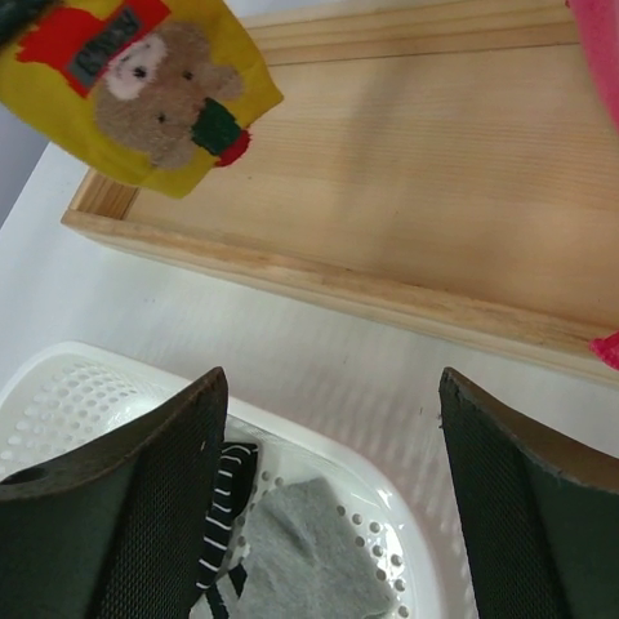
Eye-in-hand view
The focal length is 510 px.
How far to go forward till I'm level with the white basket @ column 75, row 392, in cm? 12.3
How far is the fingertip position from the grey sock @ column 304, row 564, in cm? 18.0
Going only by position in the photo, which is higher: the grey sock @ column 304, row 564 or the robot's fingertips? the robot's fingertips
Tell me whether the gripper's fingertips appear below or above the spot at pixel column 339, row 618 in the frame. above
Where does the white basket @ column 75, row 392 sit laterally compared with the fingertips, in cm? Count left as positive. 19.9
